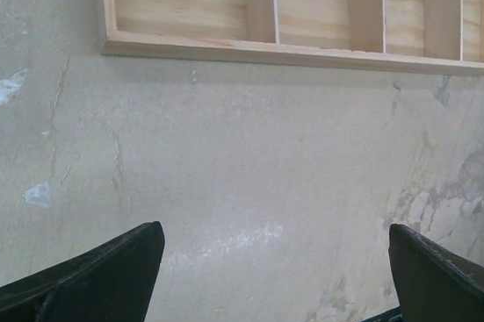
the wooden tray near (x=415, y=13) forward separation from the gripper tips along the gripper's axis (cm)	32.2
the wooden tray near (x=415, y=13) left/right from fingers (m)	right: 0.142
